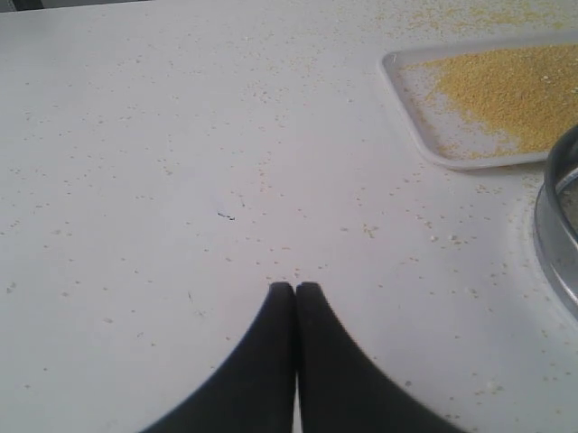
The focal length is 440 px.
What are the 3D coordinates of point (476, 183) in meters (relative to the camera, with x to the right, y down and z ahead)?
(0.144, -0.010, 0.341)

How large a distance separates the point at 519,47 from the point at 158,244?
41.7 centimetres

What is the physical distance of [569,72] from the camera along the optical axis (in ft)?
1.410

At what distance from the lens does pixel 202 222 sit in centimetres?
33.0

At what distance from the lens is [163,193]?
14.04 inches

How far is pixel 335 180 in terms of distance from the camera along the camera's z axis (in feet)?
1.157

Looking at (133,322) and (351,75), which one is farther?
(351,75)

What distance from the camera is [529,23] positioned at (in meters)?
0.521

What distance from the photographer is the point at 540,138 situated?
369 millimetres

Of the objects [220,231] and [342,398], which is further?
[220,231]

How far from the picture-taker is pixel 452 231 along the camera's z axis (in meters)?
0.308

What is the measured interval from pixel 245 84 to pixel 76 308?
0.280 metres

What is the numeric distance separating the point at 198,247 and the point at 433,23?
0.409 metres

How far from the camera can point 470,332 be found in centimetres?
25.4

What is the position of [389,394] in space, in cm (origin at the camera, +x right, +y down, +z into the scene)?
(1.6, 3.0, 6.9)

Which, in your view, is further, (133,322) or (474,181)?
(474,181)

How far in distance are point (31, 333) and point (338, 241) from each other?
0.658 ft

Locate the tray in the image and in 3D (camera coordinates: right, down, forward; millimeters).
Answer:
(412, 136), at (105, -51, 376)
